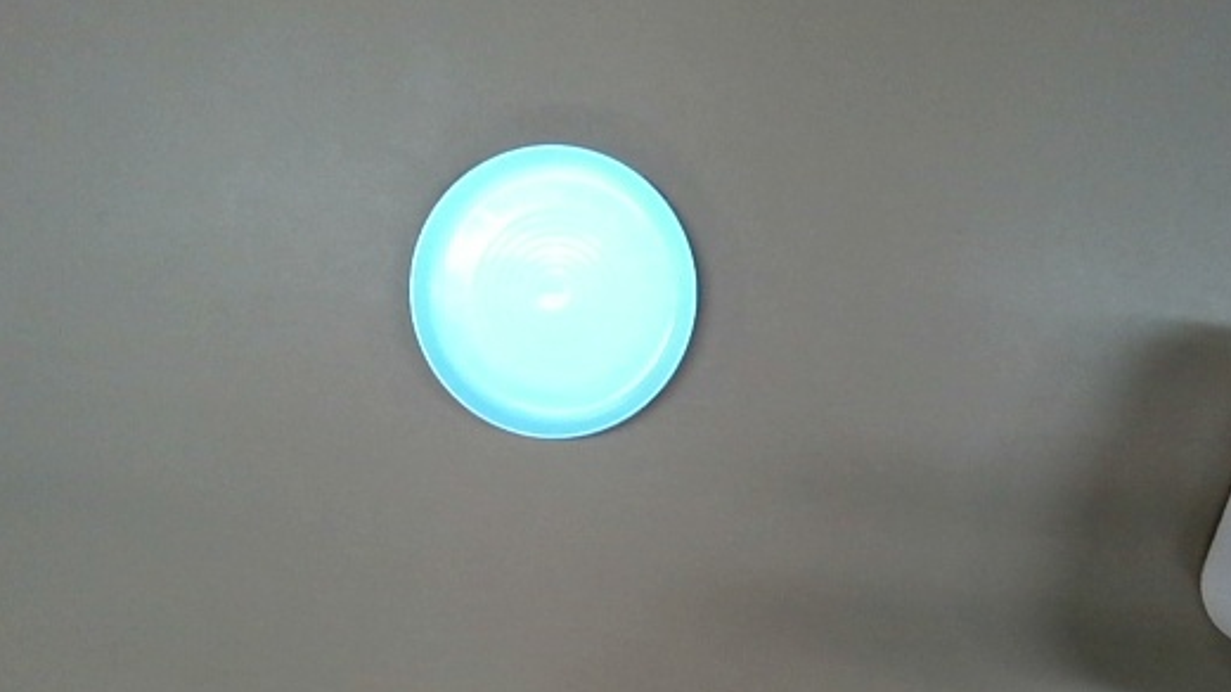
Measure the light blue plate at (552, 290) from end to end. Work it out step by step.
True size ≈ 18.5 cm
Opposite edges: (552, 145), (552, 437)
Size in pixels = 437 − 145 = 292 px
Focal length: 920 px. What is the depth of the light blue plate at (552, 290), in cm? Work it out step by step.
Depth = focal length × true size / size in pixels = 920 × 18.5 / 292 = 58.3 cm
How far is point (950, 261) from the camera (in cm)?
59.6
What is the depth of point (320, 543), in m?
0.640
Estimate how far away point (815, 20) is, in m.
0.574
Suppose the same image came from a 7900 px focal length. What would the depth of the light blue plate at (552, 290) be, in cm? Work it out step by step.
Depth = focal length × true size / size in pixels = 7900 × 18.5 / 292 = 500.5 cm
